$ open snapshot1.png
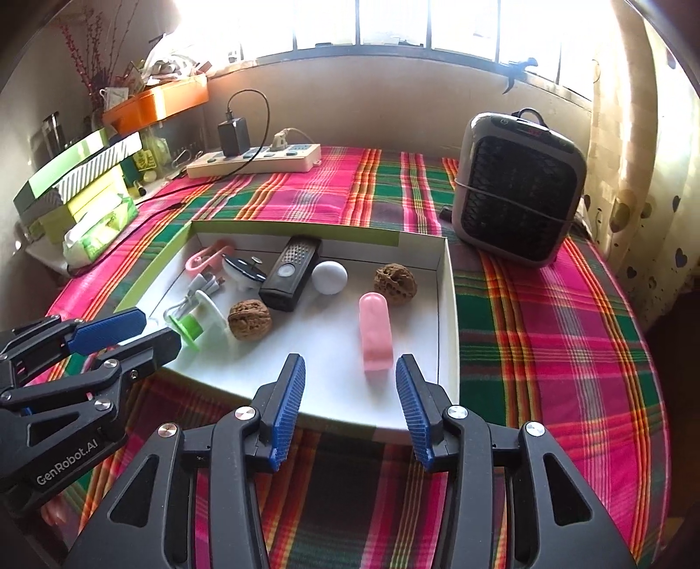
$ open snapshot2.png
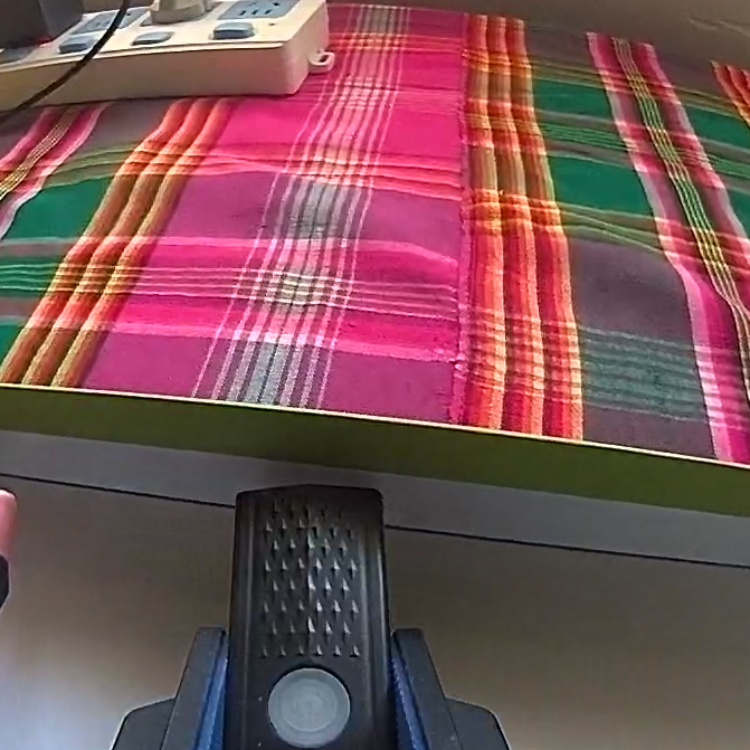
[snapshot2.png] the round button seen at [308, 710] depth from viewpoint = 10 cm
